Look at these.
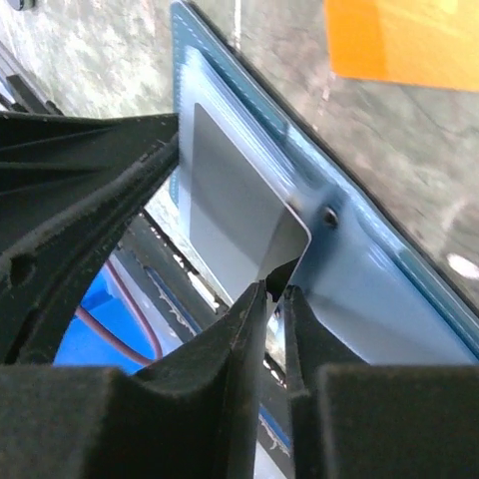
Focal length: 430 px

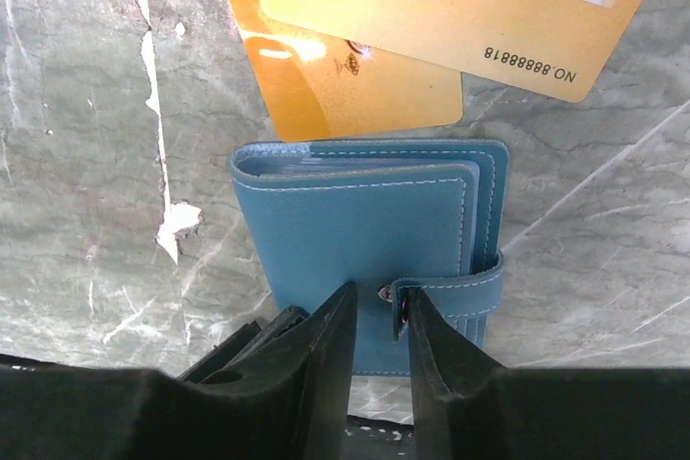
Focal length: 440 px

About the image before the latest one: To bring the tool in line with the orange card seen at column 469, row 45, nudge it right.
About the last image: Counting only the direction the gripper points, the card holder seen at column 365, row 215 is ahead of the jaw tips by 6 mm.
